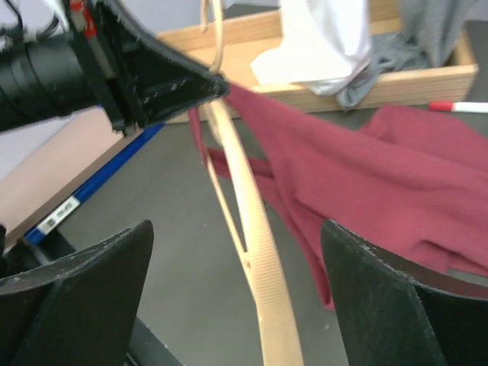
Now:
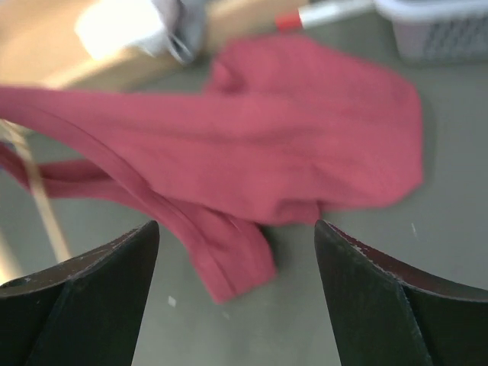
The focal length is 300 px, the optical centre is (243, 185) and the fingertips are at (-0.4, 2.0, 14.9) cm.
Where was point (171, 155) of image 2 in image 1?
[324, 173]
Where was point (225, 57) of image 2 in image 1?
[382, 113]
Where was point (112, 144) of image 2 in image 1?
[286, 150]
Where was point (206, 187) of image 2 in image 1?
[348, 211]
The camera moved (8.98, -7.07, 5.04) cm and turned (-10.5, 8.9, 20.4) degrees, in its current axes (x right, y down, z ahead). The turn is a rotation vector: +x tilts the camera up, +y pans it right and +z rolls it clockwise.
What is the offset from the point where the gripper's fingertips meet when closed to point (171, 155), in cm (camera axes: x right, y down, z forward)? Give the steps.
Match in image 1: (324, 173)
Lens distortion: small
With the camera's turn undone = (324, 173) rotated by (10.5, -8.9, -20.4) degrees = (259, 99)
Disparity in x = 259 − 171 = 88 px
Pixels from centre = 259 − 243 = 16 px
Depth = (focal length × move right − pixels from centre × move ahead) / disparity = (300 × 8.98 − 16 × 5.04) / 88 = (2694 − 80.64) / 88 = 2613.36 / 88 = 29.7 cm
Right of the camera = (x − centre x) × depth / focal length = (171 − 243) × 29.7 / 300 = -7.1 cm
Down from the camera = (y − centre y) × depth / focal length = (155 − 185) × 29.7 / 300 = -3.0 cm
Offset = (right, down, depth) − fingertips = (-7.1, -3.0, 29.7) − (-0.4, 2.0, 14.9) = (-6.7, -5.0, 14.8) cm
Would the fingertips close on that exact spot? no
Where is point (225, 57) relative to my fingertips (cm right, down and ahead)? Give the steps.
Match in image 1: (382, 113)
Lens distortion: small
With the camera's turn undone = (382, 113) rotated by (10.5, -8.9, -20.4) degrees = (294, 20)
Disparity in x = 294 − 225 = 69 px
Pixels from centre = 294 − 243 = 51 px
Depth = (focal length × move right − pixels from centre × move ahead) / disparity = (300 × 8.98 − 51 × 5.04) / 69 = (2694 − 257.04) / 69 = 2436.96 / 69 = 35.3 cm
Right of the camera = (x − centre x) × depth / focal length = (225 − 243) × 35.3 / 300 = -2.1 cm
Down from the camera = (y − centre y) × depth / focal length = (57 − 185) × 35.3 / 300 = -15.1 cm
Offset = (right, down, depth) − fingertips = (-2.1, -15.1, 35.3) − (-0.4, 2.0, 14.9) = (-1.7, -17.1, 20.4) cm
Would the fingertips close on that exact spot? no
